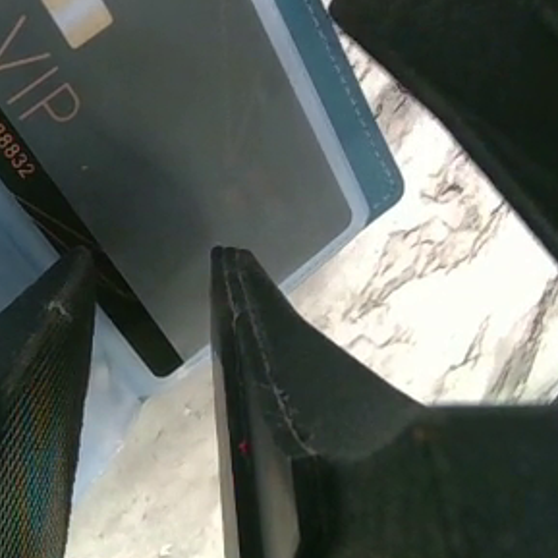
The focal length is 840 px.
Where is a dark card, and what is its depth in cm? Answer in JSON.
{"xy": [103, 72], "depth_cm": 14.2}
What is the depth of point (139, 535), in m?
0.19
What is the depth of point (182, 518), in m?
0.20
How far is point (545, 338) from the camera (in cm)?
29.9
